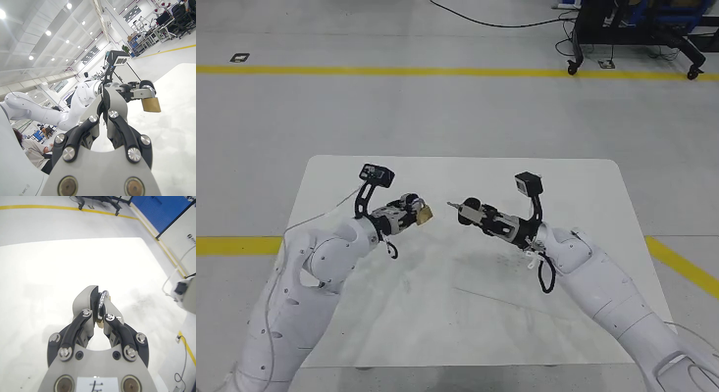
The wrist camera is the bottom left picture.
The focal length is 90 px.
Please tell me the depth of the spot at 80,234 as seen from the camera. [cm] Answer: 136.6 cm
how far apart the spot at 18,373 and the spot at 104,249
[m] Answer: 0.469 m
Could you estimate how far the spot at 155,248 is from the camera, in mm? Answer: 2220 mm
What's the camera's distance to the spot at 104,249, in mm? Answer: 392 mm
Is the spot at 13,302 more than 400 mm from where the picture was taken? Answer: No
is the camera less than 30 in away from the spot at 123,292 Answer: Yes
